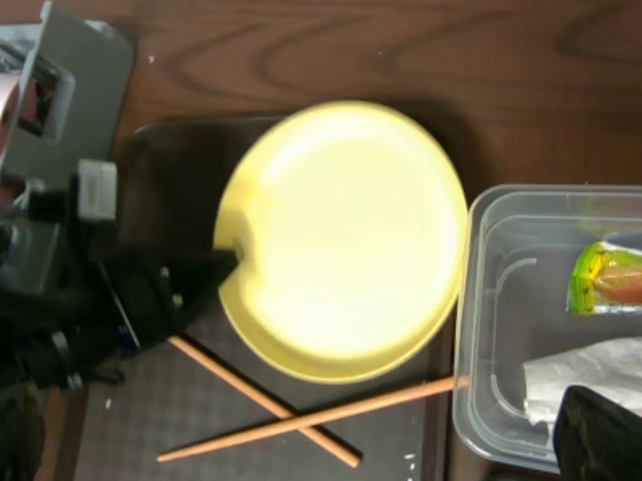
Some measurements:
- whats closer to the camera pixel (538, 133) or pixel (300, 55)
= pixel (538, 133)
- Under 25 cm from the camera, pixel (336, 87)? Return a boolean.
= False
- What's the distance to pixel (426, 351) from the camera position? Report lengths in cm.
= 35.2
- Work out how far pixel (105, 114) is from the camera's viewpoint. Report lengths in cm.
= 46.3
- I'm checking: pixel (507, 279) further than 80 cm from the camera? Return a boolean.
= False
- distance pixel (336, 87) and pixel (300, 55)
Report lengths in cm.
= 4.7
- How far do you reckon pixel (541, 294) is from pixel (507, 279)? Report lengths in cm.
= 2.2
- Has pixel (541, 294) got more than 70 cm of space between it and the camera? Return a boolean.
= False
